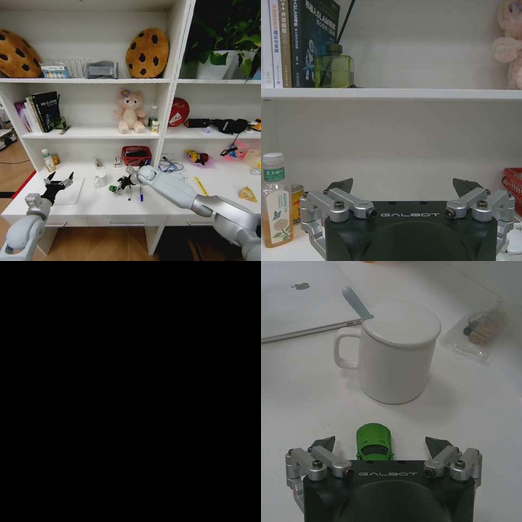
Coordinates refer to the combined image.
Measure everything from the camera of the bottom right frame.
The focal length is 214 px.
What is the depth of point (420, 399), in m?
0.279
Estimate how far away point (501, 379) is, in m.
0.308
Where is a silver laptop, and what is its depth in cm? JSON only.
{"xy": [303, 301], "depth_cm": 40.5}
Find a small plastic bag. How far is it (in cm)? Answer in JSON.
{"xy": [479, 328], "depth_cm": 36.3}
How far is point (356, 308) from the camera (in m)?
0.217
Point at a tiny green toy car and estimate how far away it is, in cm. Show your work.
Pixel: (373, 443)
Opposite edges: (356, 442), (391, 442)
Size in the image = 391 − 356 = 35 px
Real size ≈ 3.5 cm
Distance = focal length × real size / size in the image = 214 × 3.5 / 35 = 21.4 cm
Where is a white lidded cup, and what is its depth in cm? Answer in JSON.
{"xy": [397, 359], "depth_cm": 21.7}
